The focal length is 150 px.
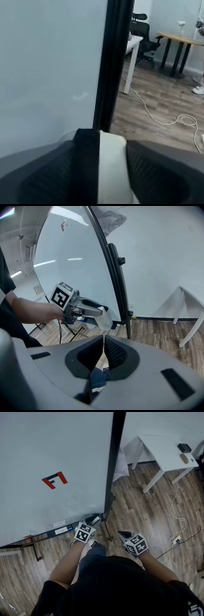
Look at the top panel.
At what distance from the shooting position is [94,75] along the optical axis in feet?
0.468

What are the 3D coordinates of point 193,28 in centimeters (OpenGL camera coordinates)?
(201.0, 149.9, -267.6)

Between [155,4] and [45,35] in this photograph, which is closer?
[45,35]

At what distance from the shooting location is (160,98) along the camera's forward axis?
201.8cm

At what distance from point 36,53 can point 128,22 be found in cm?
11.3

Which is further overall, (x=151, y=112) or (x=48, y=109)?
(x=151, y=112)

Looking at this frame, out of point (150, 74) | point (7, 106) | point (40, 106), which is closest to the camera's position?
point (7, 106)

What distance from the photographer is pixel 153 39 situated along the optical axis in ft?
10.381

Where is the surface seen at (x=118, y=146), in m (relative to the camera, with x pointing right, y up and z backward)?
(0.012, -0.033, -0.109)

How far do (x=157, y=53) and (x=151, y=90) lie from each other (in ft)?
4.494

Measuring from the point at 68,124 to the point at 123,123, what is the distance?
58.02 inches

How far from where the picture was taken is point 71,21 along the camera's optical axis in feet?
0.267

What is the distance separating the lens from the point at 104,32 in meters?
0.130

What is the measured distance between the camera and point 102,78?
16.4cm

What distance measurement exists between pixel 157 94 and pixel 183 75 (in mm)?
1174

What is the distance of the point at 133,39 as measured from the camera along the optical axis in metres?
1.485

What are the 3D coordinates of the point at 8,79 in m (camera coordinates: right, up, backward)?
(-0.042, 0.009, -0.060)

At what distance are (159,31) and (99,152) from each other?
11.735 ft

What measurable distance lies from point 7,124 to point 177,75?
3.132 m

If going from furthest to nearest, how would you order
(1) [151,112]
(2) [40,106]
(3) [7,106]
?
(1) [151,112]
(2) [40,106]
(3) [7,106]

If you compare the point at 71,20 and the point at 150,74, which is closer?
the point at 71,20

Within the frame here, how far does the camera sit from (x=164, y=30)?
296.4 centimetres

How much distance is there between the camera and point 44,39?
6.9 cm
